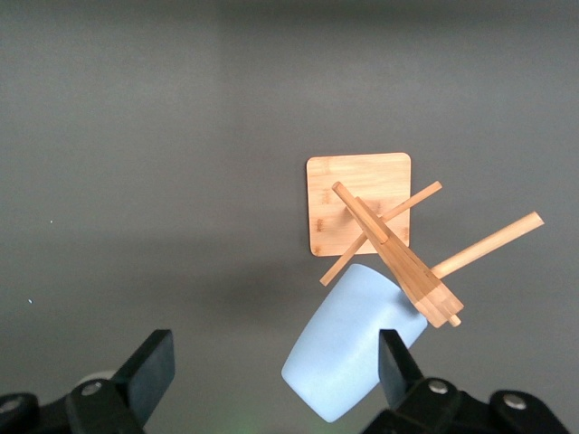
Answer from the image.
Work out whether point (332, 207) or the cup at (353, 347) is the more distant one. Comparing how far point (332, 207) and the cup at (353, 347) are from the camera, the farther is point (332, 207).
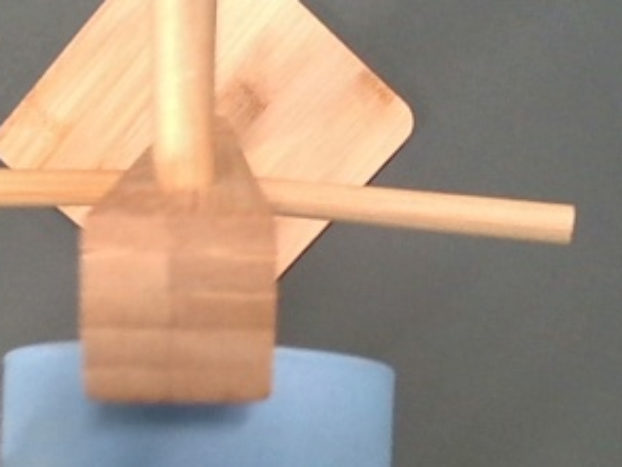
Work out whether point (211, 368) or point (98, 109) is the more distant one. Comparing how far point (211, 368) and point (98, 109) are from the camera, the farther is point (98, 109).
